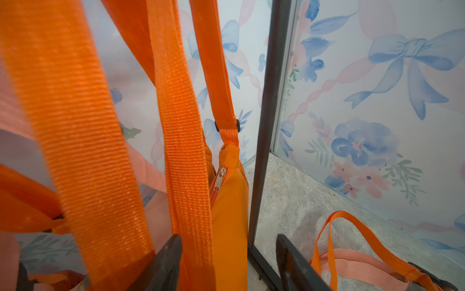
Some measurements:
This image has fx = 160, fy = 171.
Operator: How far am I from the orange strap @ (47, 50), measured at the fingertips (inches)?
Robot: The distance separating the orange strap @ (47, 50) from the fingertips is 4.2 in.
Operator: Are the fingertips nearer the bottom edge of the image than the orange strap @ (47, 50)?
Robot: Yes.
